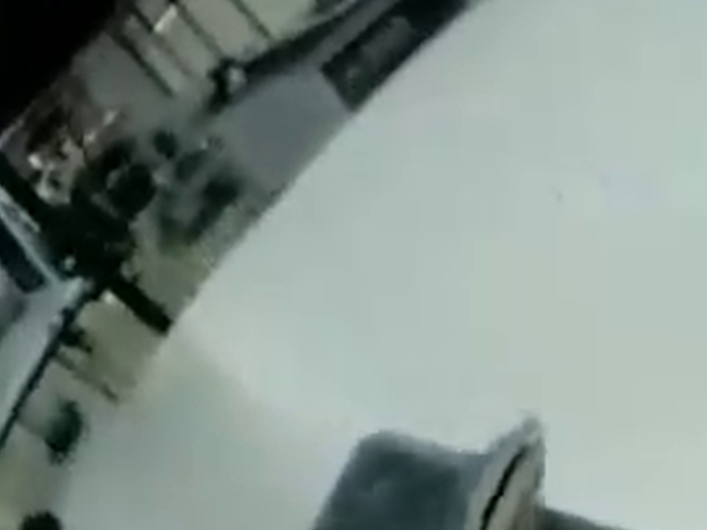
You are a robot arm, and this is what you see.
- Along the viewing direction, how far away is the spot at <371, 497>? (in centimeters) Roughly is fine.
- 26 centimeters.
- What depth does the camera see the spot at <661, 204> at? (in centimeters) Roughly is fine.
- 27 centimeters.
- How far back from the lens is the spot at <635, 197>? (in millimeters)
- 293 millimeters.
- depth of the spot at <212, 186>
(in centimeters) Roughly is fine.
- 352 centimeters.
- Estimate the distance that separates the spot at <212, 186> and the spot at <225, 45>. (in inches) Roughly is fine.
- 95 inches.
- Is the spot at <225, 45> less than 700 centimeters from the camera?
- Yes.
